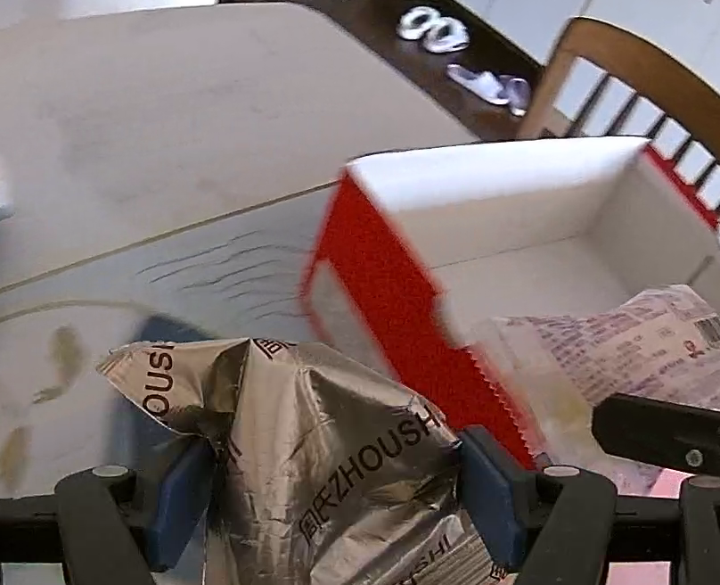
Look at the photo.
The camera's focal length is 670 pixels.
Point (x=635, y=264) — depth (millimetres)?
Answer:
Approx. 514 millimetres
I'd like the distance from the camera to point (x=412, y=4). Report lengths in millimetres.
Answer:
Approx. 2516 millimetres
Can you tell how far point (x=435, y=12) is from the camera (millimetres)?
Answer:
Approx. 2336 millimetres
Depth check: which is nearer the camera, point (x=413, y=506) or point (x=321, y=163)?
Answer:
Point (x=413, y=506)
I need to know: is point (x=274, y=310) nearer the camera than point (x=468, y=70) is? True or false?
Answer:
True
